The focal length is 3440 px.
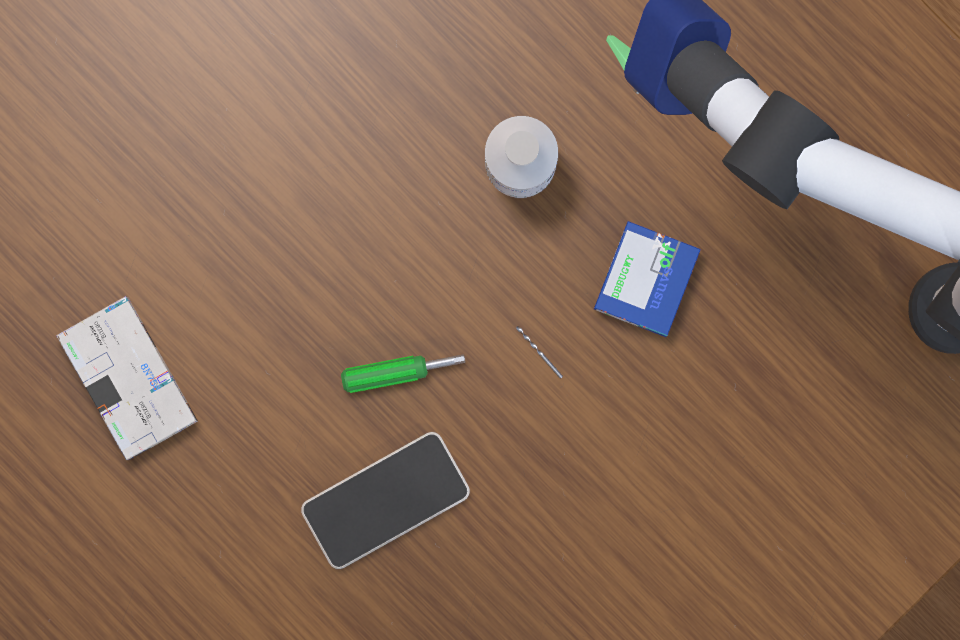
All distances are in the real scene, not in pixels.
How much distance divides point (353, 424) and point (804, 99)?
512mm

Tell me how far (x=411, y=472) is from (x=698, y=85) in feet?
1.980

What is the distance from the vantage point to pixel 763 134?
2630 mm

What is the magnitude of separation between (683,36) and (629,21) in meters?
0.459

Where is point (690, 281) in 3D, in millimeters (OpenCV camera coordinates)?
(194, -35, 3166)

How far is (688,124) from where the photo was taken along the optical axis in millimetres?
3172

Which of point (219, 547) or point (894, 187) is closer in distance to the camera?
point (894, 187)

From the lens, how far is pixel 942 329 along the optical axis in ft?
10.265

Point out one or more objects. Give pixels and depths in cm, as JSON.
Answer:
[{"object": "phone", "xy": [385, 500], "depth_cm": 315.0}]

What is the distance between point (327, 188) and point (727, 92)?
595 millimetres

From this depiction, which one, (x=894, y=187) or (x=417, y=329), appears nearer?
(x=894, y=187)

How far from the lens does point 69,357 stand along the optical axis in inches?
123.60

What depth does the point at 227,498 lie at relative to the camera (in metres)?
3.159

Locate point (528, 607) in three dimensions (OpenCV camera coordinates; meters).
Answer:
(0.044, 0.263, 3.154)

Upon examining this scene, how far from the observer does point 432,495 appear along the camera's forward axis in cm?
315.0

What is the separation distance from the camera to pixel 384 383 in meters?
3.147

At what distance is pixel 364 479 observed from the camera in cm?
315.1
